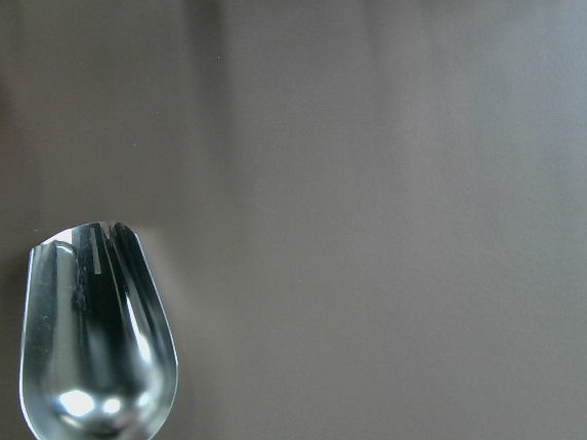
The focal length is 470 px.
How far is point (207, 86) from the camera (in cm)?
32.8
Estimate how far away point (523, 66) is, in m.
0.336
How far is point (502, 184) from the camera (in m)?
0.337
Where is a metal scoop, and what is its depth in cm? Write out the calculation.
Pixel: (99, 346)
Edges: (21, 347), (174, 347)
Span in pixels = 174 - 21 = 153 px
True span: about 9.5 cm
Distance = focal length * true span / span in pixels = 470 * 9.5 / 153 = 29.2 cm
